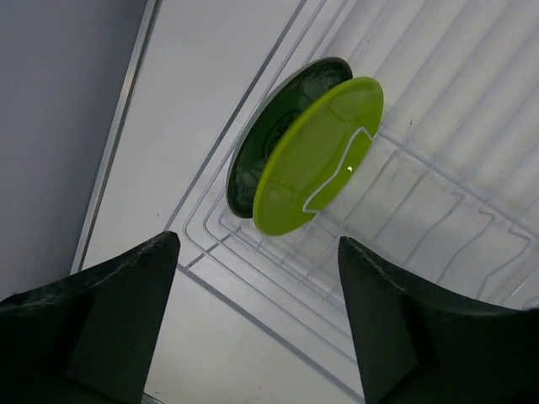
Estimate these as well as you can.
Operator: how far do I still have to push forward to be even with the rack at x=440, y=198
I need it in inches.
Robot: 5.2 inches
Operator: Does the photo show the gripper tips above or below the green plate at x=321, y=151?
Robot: below
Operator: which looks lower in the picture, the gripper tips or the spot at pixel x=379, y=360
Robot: the spot at pixel x=379, y=360
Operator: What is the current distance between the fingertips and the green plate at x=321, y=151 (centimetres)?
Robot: 12.4 centimetres
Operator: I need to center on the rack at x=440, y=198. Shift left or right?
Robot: right
